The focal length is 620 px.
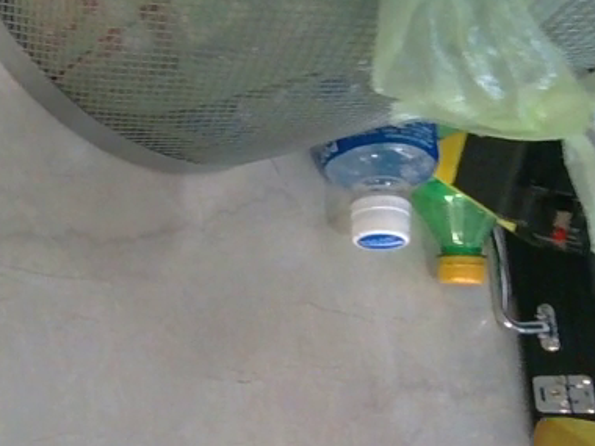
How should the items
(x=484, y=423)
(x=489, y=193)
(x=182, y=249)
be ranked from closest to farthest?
(x=182, y=249) < (x=489, y=193) < (x=484, y=423)

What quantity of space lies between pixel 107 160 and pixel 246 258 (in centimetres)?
8.7

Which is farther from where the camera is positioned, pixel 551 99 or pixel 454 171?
pixel 454 171

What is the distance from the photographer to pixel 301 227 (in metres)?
0.338

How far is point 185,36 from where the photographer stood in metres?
0.171

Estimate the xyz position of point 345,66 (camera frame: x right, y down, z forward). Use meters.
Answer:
(0.012, -0.042, 0.168)

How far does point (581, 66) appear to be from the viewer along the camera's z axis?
0.150 metres

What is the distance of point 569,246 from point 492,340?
119mm

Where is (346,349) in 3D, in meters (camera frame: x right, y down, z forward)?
(0.026, 0.070, 0.347)

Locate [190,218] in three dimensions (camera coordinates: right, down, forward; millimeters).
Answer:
(-49, -2, 276)

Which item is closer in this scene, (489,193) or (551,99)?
(551,99)

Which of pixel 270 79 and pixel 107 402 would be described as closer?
pixel 270 79

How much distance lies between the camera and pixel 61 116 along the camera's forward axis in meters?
0.225

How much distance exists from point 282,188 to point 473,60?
0.203 m

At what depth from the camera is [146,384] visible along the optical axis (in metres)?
0.239

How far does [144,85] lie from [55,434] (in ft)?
0.405

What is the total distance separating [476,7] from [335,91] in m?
0.058

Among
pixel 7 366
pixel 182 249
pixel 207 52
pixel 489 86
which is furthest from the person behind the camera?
pixel 182 249

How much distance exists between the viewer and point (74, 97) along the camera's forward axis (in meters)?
0.209

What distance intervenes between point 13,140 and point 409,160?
200 millimetres

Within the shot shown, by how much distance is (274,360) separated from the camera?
300 mm

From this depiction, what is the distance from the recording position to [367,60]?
164 millimetres

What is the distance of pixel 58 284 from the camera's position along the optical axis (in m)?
0.217
